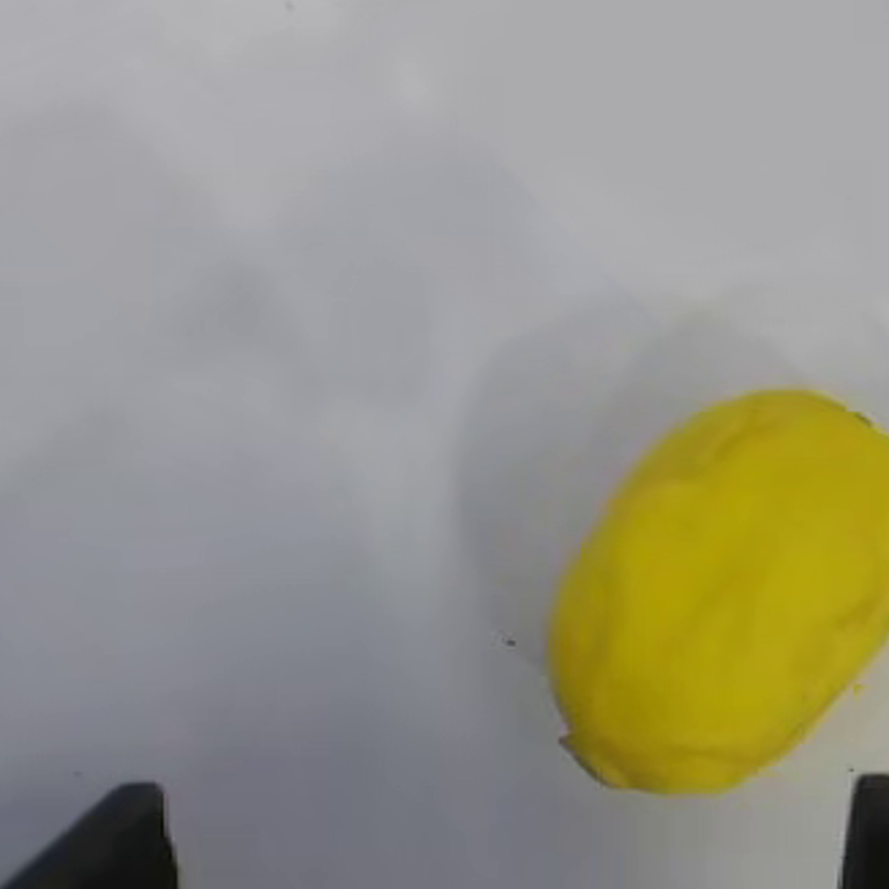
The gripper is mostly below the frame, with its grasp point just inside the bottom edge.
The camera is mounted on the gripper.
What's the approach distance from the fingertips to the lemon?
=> The lemon: 0.078 m.
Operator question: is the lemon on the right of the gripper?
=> Yes.
